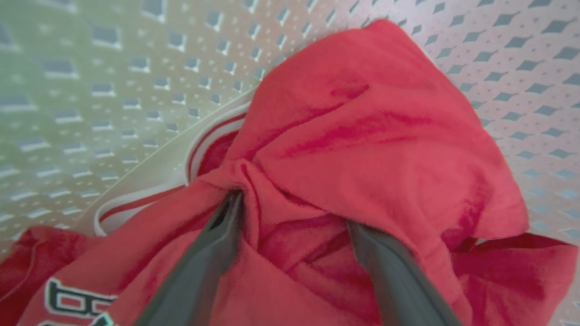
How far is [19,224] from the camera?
98mm

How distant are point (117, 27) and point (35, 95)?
0.030 m

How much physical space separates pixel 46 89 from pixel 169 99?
0.041 m

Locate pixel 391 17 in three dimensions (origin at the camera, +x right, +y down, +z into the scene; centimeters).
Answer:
(5.2, -7.4, 12.5)

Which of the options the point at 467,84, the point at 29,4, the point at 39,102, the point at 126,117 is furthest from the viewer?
the point at 467,84

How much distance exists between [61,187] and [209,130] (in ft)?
0.221

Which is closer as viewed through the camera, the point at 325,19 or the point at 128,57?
the point at 128,57

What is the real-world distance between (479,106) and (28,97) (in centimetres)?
18.7

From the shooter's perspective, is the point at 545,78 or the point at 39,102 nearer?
the point at 39,102

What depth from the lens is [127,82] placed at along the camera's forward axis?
0.083 m

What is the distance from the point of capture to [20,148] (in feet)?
0.245

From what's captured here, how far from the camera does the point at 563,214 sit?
0.118 metres

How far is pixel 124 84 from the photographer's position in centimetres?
8.3

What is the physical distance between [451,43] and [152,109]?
144 mm

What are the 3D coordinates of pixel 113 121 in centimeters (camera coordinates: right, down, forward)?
(-6.8, -1.6, 9.3)

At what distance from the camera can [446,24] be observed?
116 mm

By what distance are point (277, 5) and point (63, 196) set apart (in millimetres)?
120

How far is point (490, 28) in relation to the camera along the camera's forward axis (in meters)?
0.105

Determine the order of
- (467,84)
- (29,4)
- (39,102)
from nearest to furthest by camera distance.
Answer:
(29,4)
(39,102)
(467,84)

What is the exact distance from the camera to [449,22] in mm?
115

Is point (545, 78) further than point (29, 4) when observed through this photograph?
Yes

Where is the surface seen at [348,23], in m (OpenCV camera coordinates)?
(0.029, -0.069, 0.122)

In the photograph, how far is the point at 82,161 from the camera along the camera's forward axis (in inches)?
3.81
